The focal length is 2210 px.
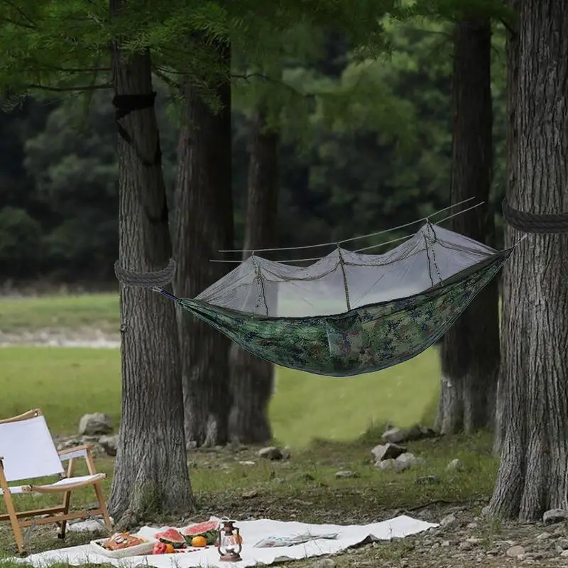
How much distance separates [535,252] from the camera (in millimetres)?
10258

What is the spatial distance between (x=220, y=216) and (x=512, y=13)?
226 inches

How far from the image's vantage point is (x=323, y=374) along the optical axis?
422 inches

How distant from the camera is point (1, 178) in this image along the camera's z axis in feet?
129

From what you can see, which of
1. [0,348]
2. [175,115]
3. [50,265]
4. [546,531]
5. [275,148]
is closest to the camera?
[546,531]

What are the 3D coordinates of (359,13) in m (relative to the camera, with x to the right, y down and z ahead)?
(0.41, -1.47, 12.02)

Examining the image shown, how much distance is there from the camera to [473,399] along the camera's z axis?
58.7ft

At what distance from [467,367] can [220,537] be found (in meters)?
8.77

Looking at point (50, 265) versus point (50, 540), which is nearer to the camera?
point (50, 540)

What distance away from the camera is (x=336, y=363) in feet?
34.3

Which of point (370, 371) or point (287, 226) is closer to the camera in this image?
point (370, 371)

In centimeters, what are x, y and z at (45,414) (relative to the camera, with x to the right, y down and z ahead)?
(-237, 130, 2200)

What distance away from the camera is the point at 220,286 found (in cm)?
1152

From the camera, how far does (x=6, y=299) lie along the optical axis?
126 ft

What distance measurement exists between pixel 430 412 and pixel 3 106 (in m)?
9.58

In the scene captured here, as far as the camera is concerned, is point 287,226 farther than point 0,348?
Yes

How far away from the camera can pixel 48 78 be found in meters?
12.4

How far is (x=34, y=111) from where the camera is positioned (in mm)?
39500

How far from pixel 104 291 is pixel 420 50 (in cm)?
912

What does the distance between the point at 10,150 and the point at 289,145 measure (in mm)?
5053

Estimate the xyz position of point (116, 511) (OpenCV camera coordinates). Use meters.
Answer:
(-0.87, 1.18, 11.48)

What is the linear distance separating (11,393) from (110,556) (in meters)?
15.9

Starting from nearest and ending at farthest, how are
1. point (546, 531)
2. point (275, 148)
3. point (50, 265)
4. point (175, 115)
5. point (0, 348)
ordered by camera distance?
point (546, 531) < point (175, 115) < point (275, 148) < point (0, 348) < point (50, 265)
